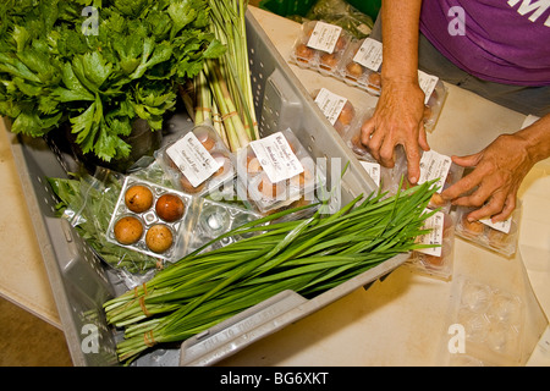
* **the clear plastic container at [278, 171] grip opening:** 0.110 m
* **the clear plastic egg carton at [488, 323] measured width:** 0.137 m
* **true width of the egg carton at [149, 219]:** 0.105 m
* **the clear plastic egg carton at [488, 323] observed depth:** 0.843 m
